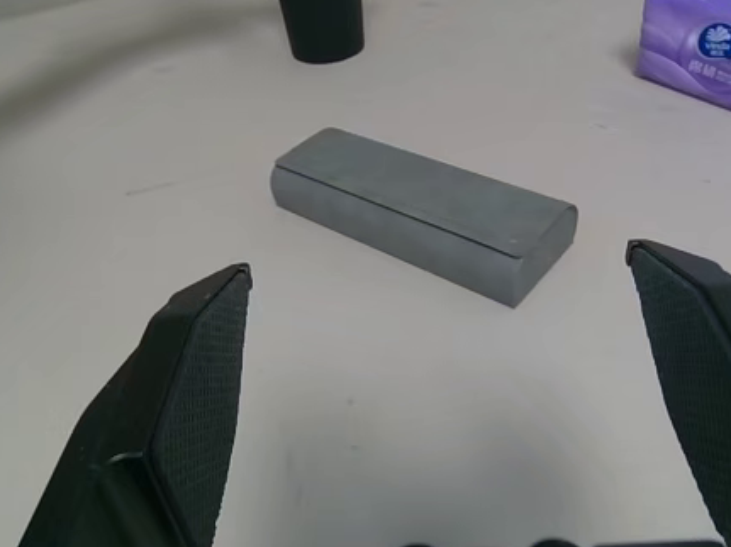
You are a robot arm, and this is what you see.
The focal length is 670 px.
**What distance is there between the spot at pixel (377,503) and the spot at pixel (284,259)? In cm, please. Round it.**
Approximately 15 centimetres

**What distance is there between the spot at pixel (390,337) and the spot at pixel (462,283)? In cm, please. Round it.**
Approximately 5 centimetres

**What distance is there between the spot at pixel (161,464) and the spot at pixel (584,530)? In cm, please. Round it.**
Approximately 18 centimetres

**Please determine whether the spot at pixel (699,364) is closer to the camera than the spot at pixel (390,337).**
Yes

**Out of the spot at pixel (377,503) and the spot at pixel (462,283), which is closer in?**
The spot at pixel (377,503)

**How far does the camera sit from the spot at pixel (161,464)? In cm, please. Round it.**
Approximately 8 centimetres

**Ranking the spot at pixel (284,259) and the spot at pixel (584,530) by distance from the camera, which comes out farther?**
The spot at pixel (284,259)

